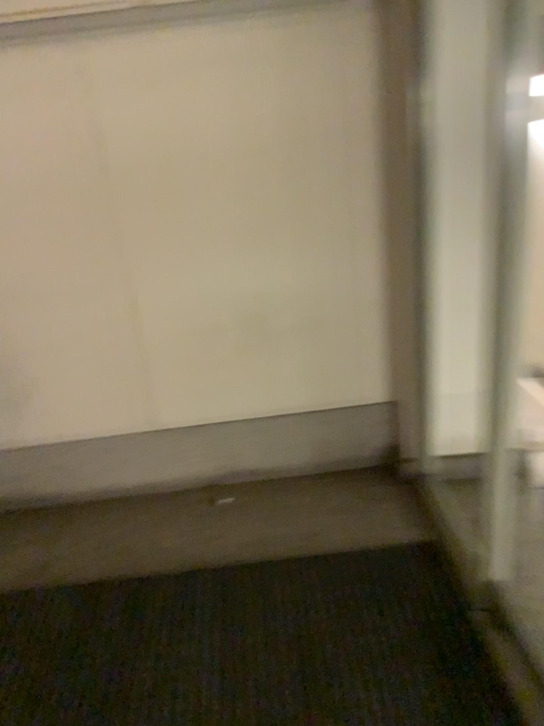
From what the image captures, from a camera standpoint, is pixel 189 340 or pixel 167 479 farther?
pixel 167 479

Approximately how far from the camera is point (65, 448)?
2.41 m

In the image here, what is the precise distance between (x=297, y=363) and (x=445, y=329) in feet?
1.84

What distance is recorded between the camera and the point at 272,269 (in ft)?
7.08

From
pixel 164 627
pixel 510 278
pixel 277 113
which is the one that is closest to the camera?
pixel 510 278

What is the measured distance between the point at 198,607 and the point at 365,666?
0.55 m

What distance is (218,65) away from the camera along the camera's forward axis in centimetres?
190

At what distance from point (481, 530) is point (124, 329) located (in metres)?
1.44

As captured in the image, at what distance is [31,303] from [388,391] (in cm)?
139

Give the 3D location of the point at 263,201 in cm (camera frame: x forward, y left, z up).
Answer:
(207, 3, 53)

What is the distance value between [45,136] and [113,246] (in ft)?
1.35

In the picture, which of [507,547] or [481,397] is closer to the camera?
[507,547]

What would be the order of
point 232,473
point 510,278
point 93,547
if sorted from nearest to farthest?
1. point 510,278
2. point 93,547
3. point 232,473

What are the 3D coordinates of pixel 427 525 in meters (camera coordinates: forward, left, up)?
(2.10, -0.55, -0.60)

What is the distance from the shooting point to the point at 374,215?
6.92 ft

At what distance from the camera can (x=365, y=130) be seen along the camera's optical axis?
2.00 metres

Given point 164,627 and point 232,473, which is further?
point 232,473

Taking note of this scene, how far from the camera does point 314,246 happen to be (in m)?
2.13

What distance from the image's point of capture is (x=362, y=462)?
2.47m

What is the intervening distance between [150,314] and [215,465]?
0.68 m

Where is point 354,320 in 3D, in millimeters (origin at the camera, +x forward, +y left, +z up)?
(2250, -315, 130)

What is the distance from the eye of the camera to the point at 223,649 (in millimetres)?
1705

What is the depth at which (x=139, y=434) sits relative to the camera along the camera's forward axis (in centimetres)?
239
